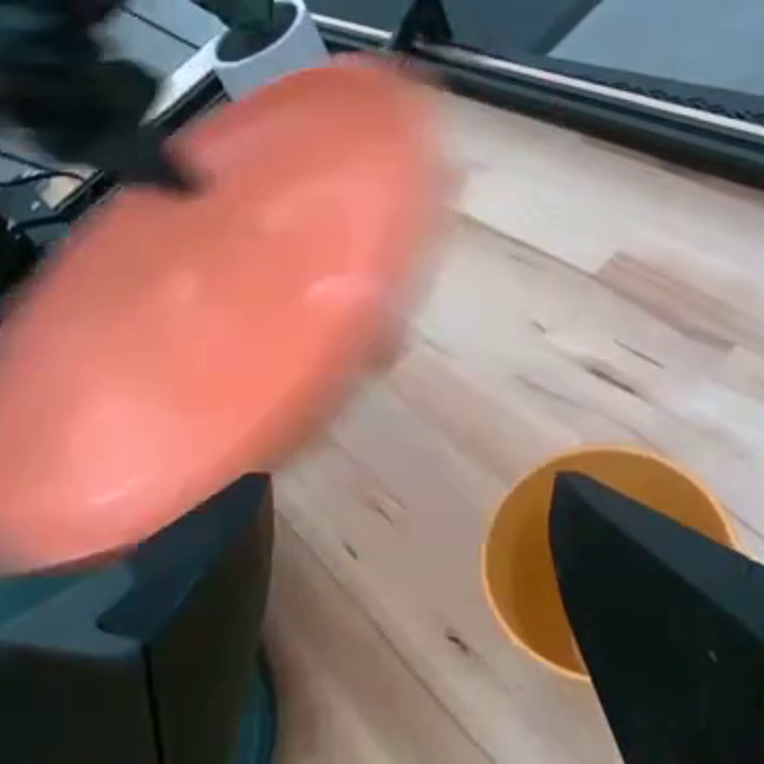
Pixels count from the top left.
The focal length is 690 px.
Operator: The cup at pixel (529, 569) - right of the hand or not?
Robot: yes
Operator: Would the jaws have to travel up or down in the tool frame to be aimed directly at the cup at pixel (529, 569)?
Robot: down
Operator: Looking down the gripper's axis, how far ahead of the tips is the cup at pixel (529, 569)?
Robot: 12.3cm
